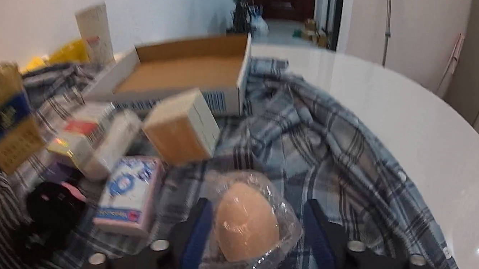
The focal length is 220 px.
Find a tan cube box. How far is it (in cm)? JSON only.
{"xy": [184, 126], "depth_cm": 17.1}
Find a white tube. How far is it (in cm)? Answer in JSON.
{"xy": [112, 144], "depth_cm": 17.4}
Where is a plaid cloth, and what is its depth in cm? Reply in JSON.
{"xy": [328, 158], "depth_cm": 20.2}
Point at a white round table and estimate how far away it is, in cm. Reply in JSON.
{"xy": [418, 130], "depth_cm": 26.0}
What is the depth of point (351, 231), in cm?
15.3
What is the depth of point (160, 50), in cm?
36.6
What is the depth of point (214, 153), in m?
0.197
